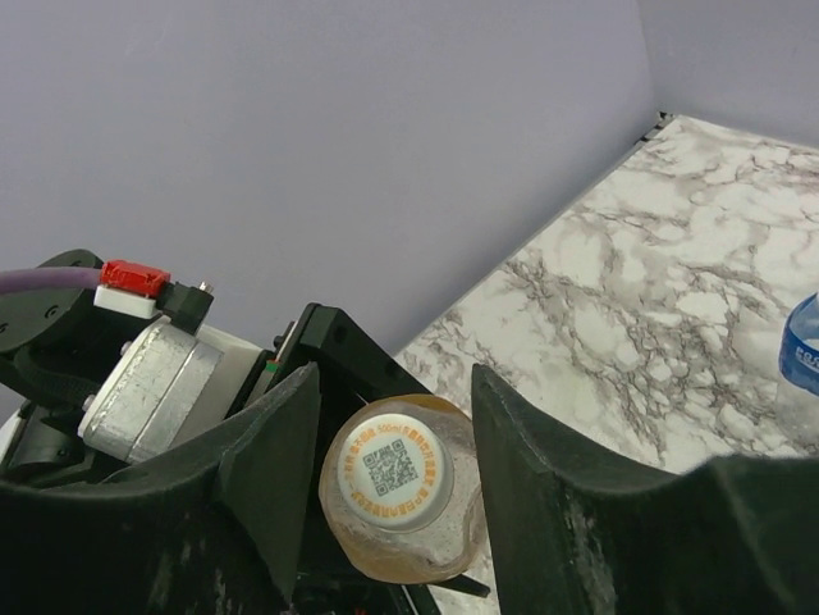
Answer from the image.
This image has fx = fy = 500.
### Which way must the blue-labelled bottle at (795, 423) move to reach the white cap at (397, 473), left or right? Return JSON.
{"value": "left"}

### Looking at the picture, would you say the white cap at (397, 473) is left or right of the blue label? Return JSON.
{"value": "left"}

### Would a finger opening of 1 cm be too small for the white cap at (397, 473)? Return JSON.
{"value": true}

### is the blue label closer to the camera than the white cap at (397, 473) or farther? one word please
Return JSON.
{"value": "farther"}

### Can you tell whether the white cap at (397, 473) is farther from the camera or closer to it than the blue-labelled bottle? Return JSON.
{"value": "closer"}

